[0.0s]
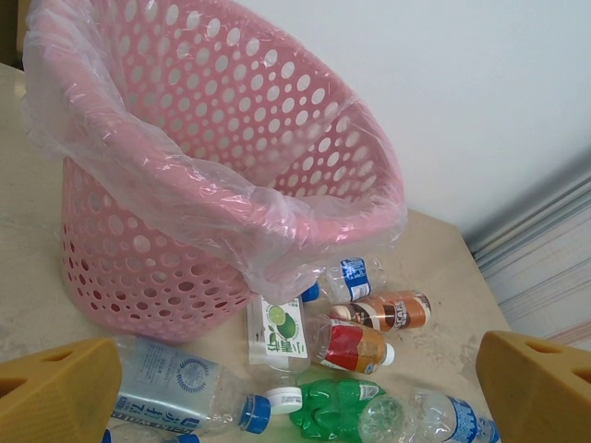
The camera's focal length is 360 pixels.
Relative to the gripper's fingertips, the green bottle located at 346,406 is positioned 2 inches right, 11 inches down and 7 inches forward.
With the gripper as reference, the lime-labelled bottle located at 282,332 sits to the left.
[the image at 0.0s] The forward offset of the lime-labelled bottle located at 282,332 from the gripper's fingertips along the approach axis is 9 inches.
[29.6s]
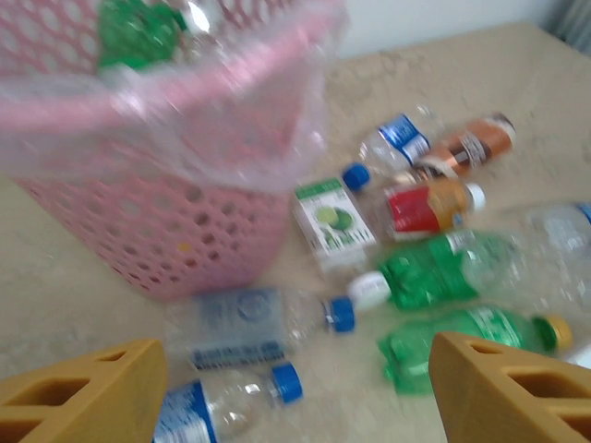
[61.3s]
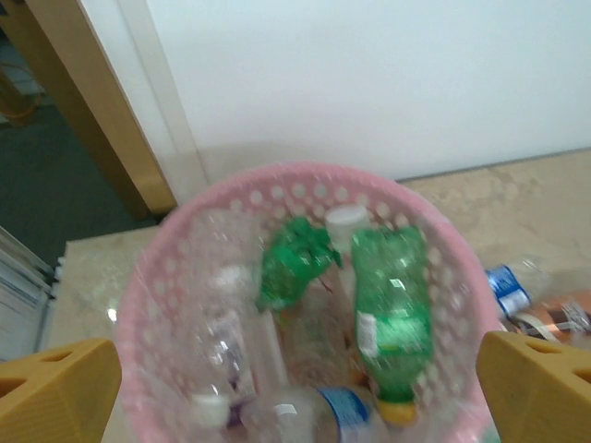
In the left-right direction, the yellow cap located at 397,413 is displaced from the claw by 3 inches right.
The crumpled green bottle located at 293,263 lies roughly 10 inches from the fingertips.
